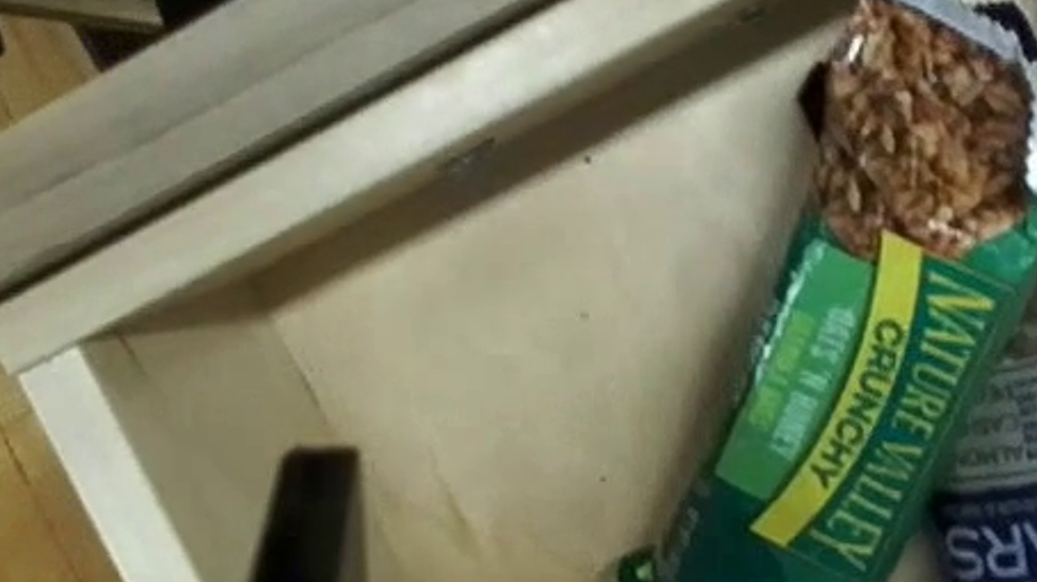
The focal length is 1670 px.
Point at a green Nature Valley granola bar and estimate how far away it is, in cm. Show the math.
Position in the image: (946, 179)
Edge pixels: (773, 292), (982, 378)
Span in the image = √((982 − 773)² + (378 − 292)²) = 226 px
Real span ≈ 4.1 cm
Distance from the camera = focal length × real span / span in the image = 1670 × 4.1 / 226 = 30.3 cm
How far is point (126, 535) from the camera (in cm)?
27.9
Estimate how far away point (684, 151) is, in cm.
34.3
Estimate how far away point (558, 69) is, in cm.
25.6
